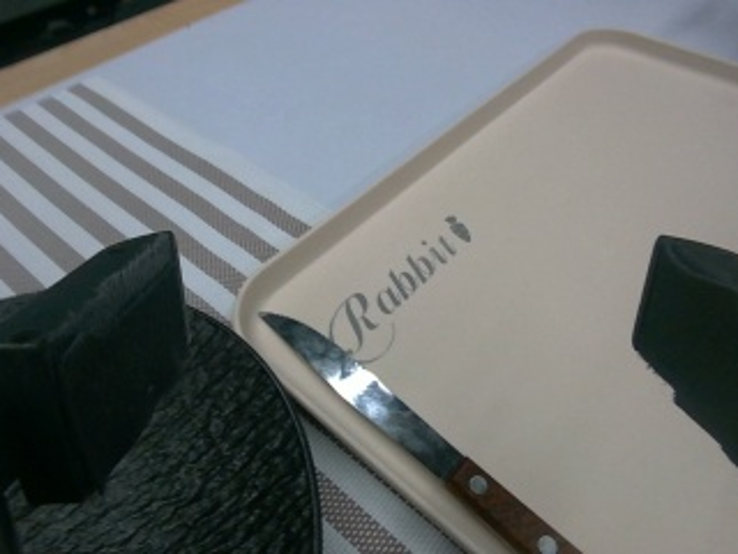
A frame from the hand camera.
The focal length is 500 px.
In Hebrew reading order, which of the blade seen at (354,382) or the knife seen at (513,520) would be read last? the blade
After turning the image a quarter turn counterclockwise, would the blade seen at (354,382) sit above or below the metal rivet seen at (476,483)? below
